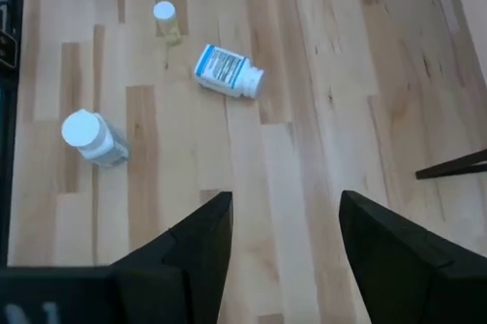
The horizontal direction the white cap seen at x=83, y=132 must move in the image to reach the bottle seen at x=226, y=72 is right.
The bottle is the target; the vertical direction the white cap seen at x=83, y=132 needs to travel in the image is up.
